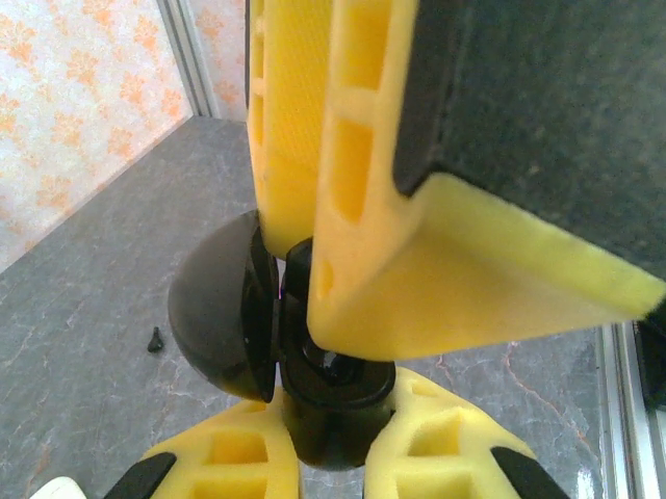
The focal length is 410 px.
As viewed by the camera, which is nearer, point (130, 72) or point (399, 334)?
point (399, 334)

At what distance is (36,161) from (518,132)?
2.260 ft

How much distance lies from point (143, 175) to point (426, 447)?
0.71 metres

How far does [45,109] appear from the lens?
56.0 centimetres

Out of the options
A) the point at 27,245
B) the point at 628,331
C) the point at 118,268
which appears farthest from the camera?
the point at 27,245

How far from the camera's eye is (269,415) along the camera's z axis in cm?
7.2

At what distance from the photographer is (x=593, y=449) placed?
0.34 metres

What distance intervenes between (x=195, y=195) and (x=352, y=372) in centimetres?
59.8

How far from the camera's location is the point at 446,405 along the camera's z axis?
0.07m

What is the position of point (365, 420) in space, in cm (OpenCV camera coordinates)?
(0.6, 2.9, 6.9)

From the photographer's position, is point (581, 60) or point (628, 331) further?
point (628, 331)

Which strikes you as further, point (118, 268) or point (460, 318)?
point (118, 268)

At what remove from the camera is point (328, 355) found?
7.4 cm

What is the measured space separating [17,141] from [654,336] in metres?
0.78

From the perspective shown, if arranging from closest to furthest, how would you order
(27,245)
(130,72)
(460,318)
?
1. (460,318)
2. (27,245)
3. (130,72)

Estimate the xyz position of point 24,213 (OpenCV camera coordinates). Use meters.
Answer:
(-0.421, -0.051, 0.562)

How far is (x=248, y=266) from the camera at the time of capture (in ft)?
0.23

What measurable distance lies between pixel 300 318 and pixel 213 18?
0.78 metres

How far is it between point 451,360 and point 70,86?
63.1cm

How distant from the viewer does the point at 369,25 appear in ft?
0.13

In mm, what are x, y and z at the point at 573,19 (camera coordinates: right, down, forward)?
(16, -15, 26)

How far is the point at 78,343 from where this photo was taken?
447mm

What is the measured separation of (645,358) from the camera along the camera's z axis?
0.39 meters
